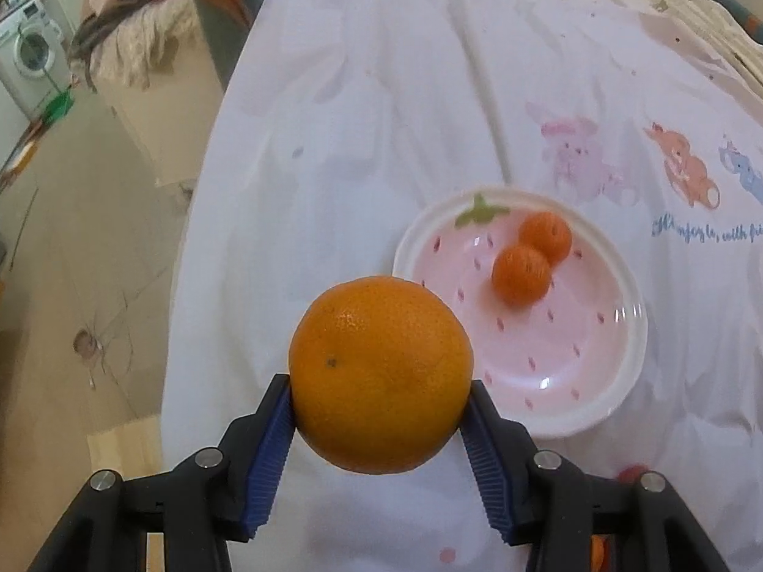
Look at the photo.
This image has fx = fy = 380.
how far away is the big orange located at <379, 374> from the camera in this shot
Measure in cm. Approx. 9.9cm.
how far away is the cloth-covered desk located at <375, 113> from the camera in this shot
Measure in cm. Approx. 34.3cm.
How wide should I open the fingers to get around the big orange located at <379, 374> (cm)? Approx. 5.5cm.
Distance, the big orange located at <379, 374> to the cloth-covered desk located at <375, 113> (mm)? Approx. 314mm.
